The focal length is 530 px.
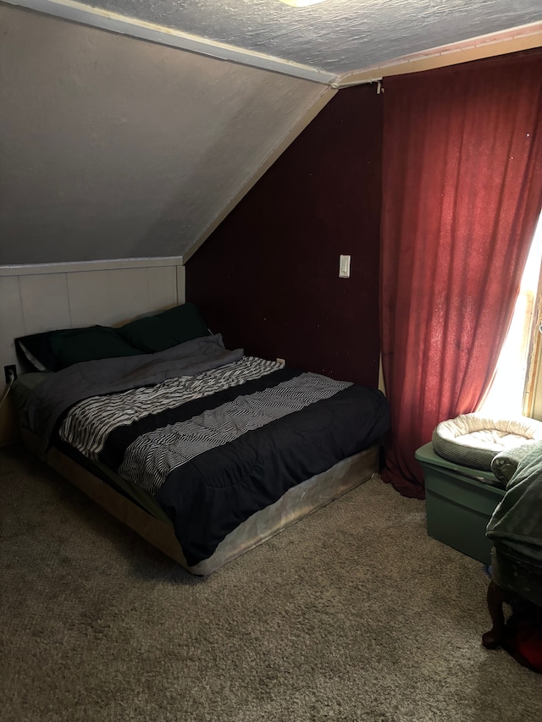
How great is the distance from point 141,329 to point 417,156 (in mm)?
1974

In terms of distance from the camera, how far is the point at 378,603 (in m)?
2.02

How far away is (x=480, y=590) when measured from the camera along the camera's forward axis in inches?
82.2

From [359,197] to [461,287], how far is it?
2.55 ft

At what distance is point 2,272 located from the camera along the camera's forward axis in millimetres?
3113

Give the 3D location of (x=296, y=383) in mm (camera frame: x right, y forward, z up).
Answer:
(146, 2986, -124)

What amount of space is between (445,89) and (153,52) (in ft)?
4.11

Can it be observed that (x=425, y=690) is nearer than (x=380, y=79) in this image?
Yes

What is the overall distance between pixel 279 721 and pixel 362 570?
0.76 m

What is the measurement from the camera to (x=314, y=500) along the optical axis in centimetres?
258

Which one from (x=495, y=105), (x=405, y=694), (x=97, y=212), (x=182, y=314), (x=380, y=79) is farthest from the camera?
(x=182, y=314)

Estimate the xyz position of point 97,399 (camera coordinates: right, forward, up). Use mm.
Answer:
(-874, 2668, -192)

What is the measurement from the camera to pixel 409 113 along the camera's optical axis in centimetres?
246

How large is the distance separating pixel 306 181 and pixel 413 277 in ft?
3.04

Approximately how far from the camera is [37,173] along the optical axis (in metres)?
2.57

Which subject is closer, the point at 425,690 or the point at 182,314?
the point at 425,690

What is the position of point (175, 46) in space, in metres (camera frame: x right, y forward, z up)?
(-0.37, 2.08, 1.24)

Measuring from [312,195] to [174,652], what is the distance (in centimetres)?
236

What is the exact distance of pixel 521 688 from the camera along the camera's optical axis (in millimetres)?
1666

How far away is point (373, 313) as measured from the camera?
2863 millimetres

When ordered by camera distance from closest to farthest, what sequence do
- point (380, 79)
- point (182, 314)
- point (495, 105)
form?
point (495, 105) < point (380, 79) < point (182, 314)

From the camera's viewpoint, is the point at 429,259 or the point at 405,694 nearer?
the point at 405,694

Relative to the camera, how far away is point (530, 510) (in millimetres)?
1664
